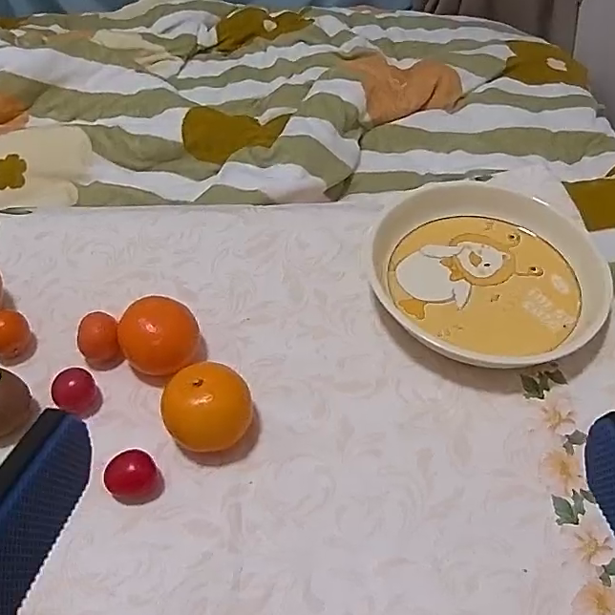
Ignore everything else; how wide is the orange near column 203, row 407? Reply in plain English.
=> Somewhere near 2.3 inches.
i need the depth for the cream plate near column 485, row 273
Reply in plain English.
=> 18.7 inches from the camera.
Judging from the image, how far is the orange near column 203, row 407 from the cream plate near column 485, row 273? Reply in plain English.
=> Roughly 10.1 inches in a straight line.
